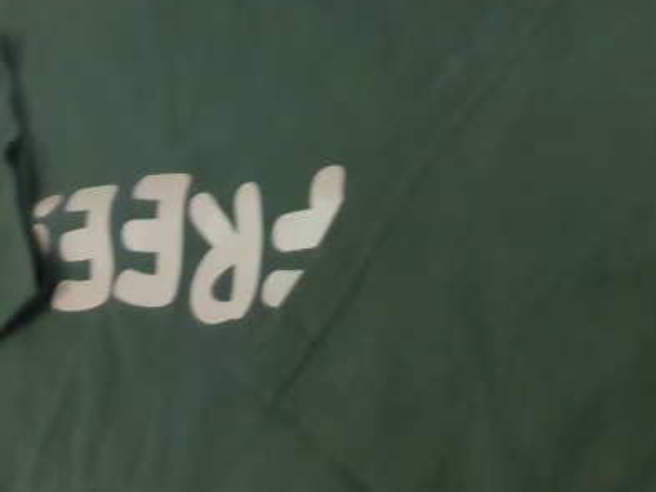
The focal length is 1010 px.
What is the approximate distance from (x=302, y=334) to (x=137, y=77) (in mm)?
171

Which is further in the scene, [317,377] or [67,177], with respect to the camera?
[67,177]

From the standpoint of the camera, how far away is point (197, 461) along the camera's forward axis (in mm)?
342

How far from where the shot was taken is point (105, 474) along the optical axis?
1.208 ft

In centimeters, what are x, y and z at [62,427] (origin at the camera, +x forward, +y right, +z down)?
(39.4, -10.4, 7.1)

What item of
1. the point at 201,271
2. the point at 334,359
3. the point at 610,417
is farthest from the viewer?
the point at 201,271

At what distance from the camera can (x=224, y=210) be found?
1.238 feet

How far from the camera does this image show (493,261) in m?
0.296

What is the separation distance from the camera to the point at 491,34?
32.8 cm

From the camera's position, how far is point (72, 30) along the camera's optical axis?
493 mm

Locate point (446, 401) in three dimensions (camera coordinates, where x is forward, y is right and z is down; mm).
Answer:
(289, 33, 44)

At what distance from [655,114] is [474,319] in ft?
0.245

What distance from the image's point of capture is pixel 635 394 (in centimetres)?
25.7

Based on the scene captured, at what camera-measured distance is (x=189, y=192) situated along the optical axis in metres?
0.393

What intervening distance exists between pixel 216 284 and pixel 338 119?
7.5 centimetres

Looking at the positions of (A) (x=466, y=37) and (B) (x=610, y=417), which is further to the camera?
(A) (x=466, y=37)

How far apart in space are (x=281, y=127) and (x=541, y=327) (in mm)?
138

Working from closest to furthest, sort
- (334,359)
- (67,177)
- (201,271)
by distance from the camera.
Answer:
(334,359) → (201,271) → (67,177)

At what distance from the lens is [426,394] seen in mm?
294

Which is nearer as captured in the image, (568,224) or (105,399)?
(568,224)

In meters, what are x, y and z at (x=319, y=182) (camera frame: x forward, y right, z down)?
(0.351, -0.003, -0.022)

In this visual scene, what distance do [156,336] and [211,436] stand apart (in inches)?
2.11

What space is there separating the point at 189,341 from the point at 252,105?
9.4 cm
